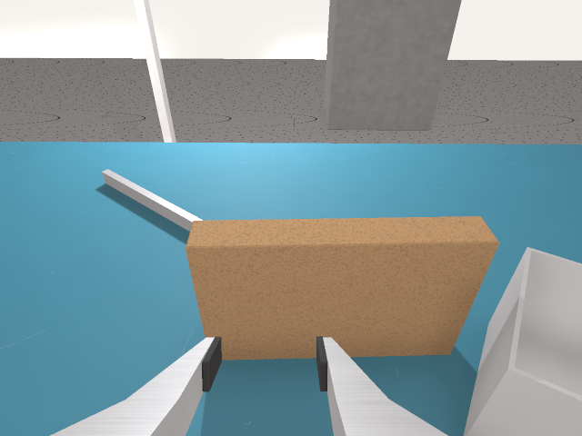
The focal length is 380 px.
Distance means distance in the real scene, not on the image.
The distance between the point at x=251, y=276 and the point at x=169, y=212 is 218 mm.
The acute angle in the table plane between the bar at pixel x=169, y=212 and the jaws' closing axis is 37°.
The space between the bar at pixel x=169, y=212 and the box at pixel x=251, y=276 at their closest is 123 mm.
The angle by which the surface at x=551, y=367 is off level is 0°.
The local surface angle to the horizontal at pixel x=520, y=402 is 90°.
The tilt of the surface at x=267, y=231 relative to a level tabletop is 0°.
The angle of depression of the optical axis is 37°.
